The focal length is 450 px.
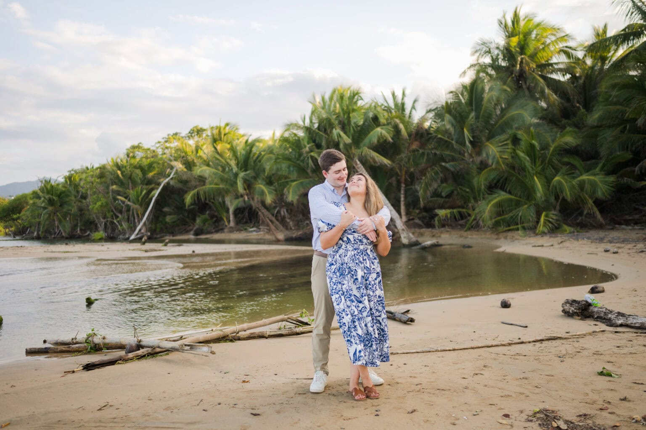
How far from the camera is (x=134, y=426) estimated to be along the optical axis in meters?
2.79

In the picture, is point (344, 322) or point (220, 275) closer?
point (344, 322)

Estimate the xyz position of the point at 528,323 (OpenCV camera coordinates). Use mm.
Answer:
(2403, 1269, 5219)

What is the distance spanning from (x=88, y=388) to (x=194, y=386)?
0.88 metres

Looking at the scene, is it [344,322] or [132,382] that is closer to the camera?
[344,322]

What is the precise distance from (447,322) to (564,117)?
2165 cm

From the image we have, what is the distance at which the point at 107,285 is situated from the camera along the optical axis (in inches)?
426

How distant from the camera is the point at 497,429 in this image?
2521 millimetres

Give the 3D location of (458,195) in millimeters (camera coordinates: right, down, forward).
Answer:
(6610, -935, 21766)

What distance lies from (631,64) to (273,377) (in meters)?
18.3

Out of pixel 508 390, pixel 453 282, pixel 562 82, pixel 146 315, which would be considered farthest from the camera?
pixel 562 82

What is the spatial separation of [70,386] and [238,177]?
72.8 ft

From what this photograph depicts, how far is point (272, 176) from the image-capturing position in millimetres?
28562

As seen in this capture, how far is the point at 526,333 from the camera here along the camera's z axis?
473 cm

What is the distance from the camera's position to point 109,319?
720 centimetres

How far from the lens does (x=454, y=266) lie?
1220 centimetres

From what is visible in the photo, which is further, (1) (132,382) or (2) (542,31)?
(2) (542,31)

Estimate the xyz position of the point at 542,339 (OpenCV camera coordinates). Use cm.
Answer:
(213, 121, 432)

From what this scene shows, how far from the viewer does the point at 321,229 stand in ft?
10.5

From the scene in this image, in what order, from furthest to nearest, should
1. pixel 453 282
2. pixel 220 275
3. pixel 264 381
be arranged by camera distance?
pixel 220 275
pixel 453 282
pixel 264 381

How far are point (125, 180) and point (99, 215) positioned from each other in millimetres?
7001

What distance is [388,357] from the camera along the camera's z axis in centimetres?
318

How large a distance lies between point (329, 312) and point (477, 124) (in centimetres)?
1929
